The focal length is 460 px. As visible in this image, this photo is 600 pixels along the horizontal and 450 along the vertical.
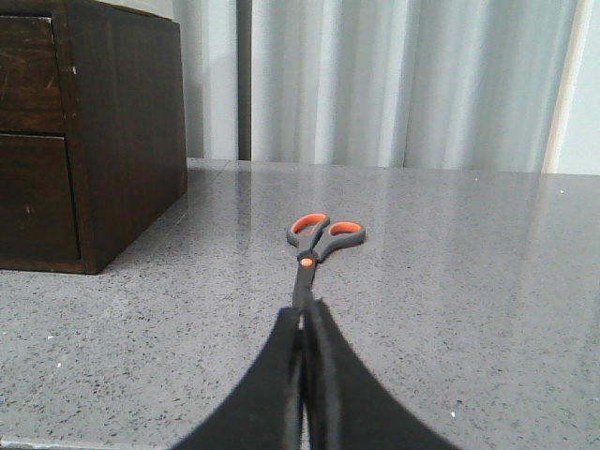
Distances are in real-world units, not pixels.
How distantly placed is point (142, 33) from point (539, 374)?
42.3cm

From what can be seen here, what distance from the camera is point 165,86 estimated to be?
1.653ft

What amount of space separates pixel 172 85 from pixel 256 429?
1.686 ft

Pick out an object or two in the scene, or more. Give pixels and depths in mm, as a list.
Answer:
- scissors (319,239): 461 mm

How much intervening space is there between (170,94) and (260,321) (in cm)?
30.8

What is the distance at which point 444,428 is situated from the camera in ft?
0.79

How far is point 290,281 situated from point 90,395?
6.84 inches

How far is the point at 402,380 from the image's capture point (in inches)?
10.73

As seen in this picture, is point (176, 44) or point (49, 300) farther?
point (176, 44)

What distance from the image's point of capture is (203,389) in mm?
260

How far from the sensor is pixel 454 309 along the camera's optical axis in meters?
0.35

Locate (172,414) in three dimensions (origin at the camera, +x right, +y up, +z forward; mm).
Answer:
(-65, -104, 241)

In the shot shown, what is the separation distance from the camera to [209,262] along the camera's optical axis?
1.348 ft

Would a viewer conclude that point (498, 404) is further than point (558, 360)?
No

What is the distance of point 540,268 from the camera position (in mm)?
426

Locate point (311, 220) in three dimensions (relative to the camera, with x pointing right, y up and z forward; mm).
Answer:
(16, -7, 508)

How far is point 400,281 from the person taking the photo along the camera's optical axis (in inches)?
15.37

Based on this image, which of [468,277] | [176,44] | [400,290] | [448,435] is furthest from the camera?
[176,44]
